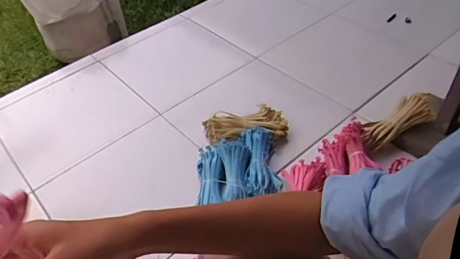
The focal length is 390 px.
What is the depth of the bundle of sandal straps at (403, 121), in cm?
97.8
